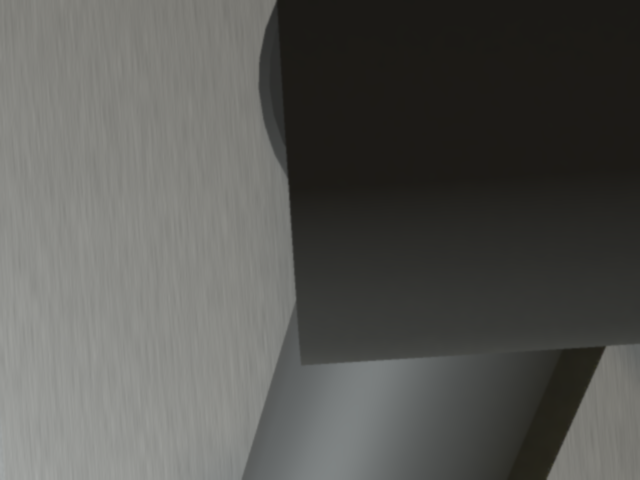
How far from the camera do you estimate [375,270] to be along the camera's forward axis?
20.53 inches

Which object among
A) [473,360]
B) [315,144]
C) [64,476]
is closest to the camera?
[315,144]

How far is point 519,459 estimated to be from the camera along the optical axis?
23.44 inches

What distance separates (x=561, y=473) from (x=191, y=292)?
0.154m

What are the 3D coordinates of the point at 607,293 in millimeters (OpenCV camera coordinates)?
(61, 11, 531)

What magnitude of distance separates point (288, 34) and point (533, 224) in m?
0.064

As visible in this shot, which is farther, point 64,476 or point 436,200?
point 64,476

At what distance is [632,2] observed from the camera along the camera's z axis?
1.709 ft

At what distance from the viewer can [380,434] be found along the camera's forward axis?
587 millimetres

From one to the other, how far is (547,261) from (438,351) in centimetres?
4.3

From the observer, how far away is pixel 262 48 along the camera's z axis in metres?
0.907

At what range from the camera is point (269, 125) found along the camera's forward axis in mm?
905

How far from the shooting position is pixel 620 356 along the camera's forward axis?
933 millimetres

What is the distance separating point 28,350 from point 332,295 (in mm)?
423

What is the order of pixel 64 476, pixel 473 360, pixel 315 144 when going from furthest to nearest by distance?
pixel 64 476, pixel 473 360, pixel 315 144

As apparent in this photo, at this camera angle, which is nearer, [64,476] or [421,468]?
[421,468]

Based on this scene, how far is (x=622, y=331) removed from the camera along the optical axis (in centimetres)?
54.6

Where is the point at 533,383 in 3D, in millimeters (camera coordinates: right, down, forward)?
(49, 33, 572)

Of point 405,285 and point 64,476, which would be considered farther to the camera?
point 64,476

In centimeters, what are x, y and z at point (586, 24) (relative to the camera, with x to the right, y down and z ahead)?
(5.5, -4.5, 51.8)

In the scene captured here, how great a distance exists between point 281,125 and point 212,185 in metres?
0.048

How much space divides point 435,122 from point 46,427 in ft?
1.465

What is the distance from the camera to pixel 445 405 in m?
0.574
